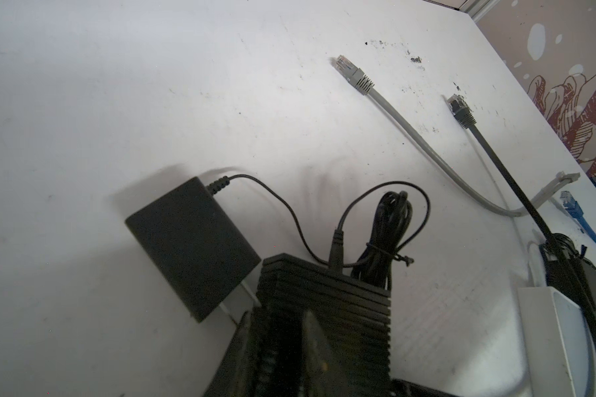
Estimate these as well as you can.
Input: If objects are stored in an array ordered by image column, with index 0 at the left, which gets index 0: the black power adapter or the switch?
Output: the black power adapter
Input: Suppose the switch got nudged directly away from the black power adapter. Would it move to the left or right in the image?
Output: right
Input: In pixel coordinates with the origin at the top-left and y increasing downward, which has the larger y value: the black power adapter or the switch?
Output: the switch
